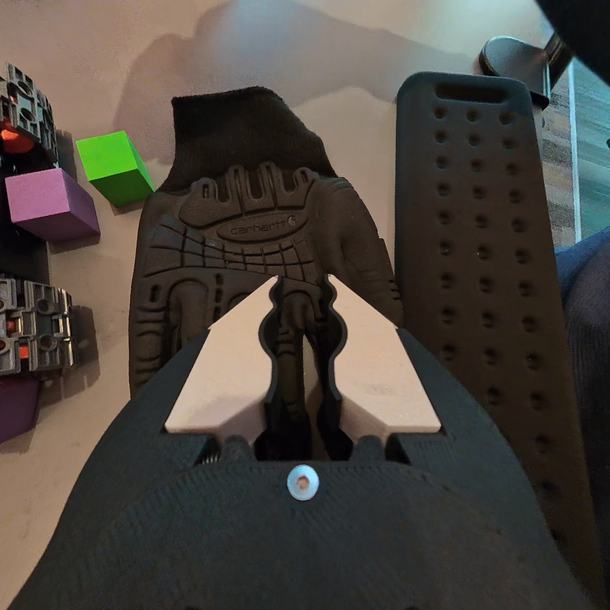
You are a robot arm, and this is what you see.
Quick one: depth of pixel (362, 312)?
4.1 inches.
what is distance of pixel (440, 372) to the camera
3.0 inches.
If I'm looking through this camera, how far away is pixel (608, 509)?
5.2 inches.
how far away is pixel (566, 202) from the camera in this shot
65.2 inches.
